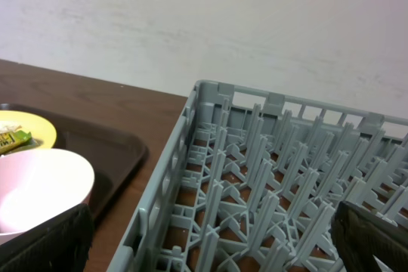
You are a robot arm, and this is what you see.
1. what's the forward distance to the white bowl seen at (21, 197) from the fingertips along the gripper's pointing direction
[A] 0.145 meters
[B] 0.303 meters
A
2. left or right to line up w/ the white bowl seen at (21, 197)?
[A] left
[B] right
A
